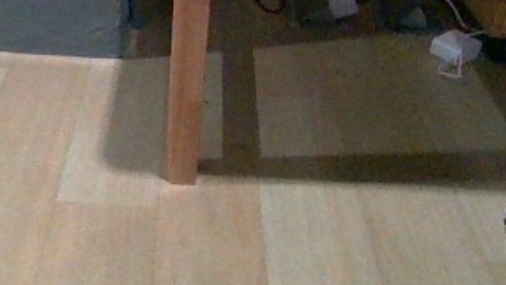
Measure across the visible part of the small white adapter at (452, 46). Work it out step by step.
True span: about 7.0 cm
Edge pixels: (435, 39), (477, 57)
Span in the image = sqrt((477 - 435)^2 + (57 - 39)^2) = 46 px
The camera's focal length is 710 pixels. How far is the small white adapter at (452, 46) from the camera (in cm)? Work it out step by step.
Distance = focal length * true span / span in the image = 710 * 7.0 / 46 = 108.0 cm
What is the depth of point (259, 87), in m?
1.05
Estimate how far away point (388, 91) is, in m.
1.05
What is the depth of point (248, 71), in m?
1.08
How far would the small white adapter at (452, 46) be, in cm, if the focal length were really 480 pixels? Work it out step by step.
Distance = focal length * true span / span in the image = 480 * 7.0 / 46 = 73.0 cm
